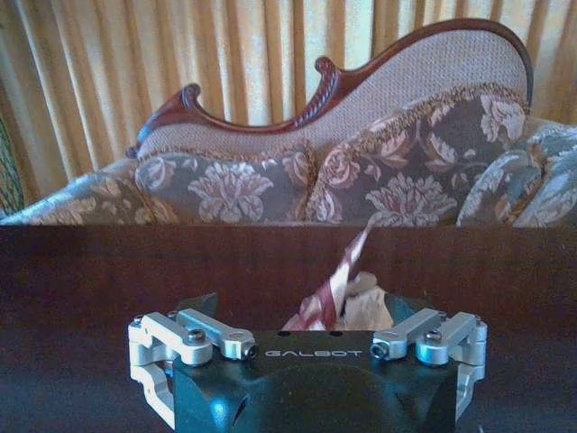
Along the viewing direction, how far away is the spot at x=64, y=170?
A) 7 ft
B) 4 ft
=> A)
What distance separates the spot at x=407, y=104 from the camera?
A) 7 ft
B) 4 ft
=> B)
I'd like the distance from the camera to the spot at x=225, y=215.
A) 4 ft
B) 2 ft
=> A)
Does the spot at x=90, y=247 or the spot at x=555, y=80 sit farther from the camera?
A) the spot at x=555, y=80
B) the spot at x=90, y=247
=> A)
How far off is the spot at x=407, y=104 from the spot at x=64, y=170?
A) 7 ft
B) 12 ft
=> A)
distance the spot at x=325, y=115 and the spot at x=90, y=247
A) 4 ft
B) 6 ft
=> A)
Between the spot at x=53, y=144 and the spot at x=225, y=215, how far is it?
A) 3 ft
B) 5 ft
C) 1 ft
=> B)
